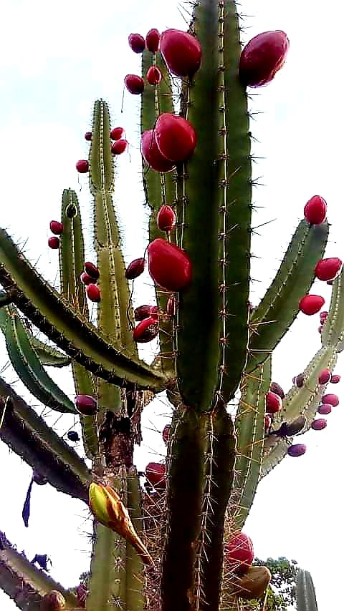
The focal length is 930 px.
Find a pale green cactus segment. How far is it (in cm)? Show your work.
Location: (249, 441)
Edges: (238, 529), (269, 357)
Size in pixels = √((269 - 238)² + (529 - 357)²) = 175 px
Real size ≈ 30.2 cm
Depth = focal length × real size / size in pixels = 930 × 30.2 / 175 = 160.5 cm
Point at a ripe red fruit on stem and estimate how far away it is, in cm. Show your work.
Location: (263, 58)
Edges: (244, 84), (282, 31)
Size in pixels = √((282 - 244)² + (84 - 31)²) = 65 px
Real size ≈ 8.0 cm
Depth = focal length × real size / size in pixels = 930 × 8.0 / 65 = 114.5 cm
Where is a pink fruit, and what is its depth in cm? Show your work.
Location: (169, 265)
Edges: (153, 240), (183, 287)
Size in pixels = √((183 - 153)² + (287 - 240)²) = 56 px
Real size ≈ 6.6 cm
Depth = focal length × real size / size in pixels = 930 × 6.6 / 56 = 109.6 cm
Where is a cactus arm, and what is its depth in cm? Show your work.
Location: (287, 290)
Edges: (248, 372), (318, 225)
Size in pixels = √((318 - 248)² + (372 - 225)²) = 163 px
Real size ≈ 26.1 cm
Depth = focal length × real size / size in pixels = 930 × 26.1 / 163 = 148.9 cm
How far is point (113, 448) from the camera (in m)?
1.628
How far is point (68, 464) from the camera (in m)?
1.638
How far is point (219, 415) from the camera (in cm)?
117.4
